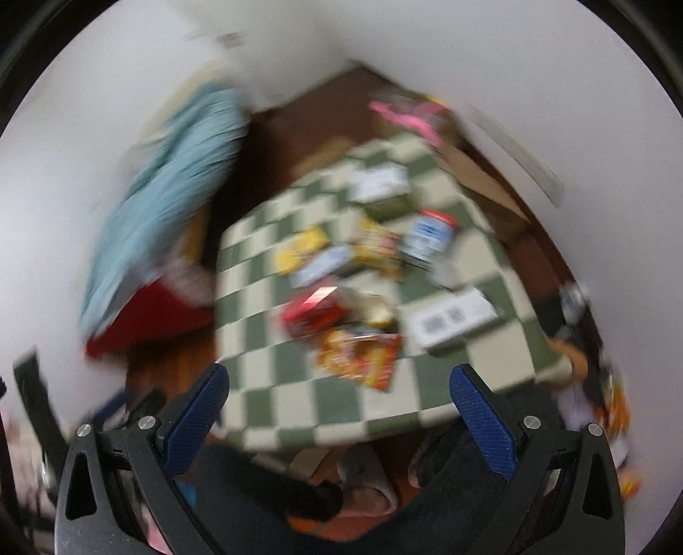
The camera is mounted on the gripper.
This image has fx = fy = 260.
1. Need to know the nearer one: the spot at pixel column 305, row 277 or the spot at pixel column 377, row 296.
The spot at pixel column 377, row 296.
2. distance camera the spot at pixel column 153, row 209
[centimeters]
83.1 cm.
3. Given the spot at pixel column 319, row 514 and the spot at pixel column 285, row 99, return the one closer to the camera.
The spot at pixel column 319, row 514.
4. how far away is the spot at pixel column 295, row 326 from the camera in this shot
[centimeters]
39.0 cm.
